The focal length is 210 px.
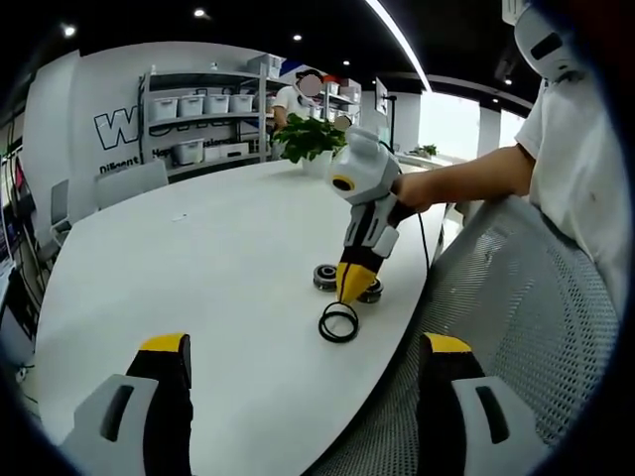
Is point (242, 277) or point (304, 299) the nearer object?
point (304, 299)

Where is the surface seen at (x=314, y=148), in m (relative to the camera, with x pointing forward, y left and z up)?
(0.870, -0.003, 0.414)

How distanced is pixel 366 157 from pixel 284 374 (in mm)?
243

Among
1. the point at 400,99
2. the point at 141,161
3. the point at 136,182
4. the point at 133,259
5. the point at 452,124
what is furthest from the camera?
the point at 400,99

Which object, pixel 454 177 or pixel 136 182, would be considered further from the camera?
pixel 136 182

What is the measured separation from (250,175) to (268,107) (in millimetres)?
2076

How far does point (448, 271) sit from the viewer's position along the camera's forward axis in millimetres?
284

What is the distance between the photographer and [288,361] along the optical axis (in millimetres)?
190

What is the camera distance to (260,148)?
2.532m

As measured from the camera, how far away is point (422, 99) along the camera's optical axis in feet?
13.428

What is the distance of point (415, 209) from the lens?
27.7 centimetres

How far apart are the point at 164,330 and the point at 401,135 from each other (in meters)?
6.084

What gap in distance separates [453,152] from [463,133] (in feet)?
2.059

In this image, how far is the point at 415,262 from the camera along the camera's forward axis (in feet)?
1.162

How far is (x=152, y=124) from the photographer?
1.346 metres

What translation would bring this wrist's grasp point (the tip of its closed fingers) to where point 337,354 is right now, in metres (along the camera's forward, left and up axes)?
(0.083, -0.022, -0.061)

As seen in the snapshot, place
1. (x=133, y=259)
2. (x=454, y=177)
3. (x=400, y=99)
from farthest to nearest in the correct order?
(x=400, y=99) → (x=133, y=259) → (x=454, y=177)

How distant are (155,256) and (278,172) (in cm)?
83.3

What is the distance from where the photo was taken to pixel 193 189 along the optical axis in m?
0.778

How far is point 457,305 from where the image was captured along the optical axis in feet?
0.688

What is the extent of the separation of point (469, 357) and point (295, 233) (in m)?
0.397

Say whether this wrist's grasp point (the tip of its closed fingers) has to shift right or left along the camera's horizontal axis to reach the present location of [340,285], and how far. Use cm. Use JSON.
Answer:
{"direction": "right", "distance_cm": 2.9}

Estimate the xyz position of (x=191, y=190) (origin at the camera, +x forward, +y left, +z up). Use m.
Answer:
(0.766, 0.513, 0.214)

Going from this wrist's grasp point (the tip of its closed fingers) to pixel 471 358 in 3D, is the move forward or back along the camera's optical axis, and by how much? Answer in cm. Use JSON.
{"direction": "back", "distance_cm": 5.0}

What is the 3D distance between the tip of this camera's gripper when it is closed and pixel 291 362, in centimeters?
10.2

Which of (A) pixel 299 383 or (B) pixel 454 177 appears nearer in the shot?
(A) pixel 299 383

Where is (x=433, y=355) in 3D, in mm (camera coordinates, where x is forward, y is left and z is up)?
(76, -56, -53)
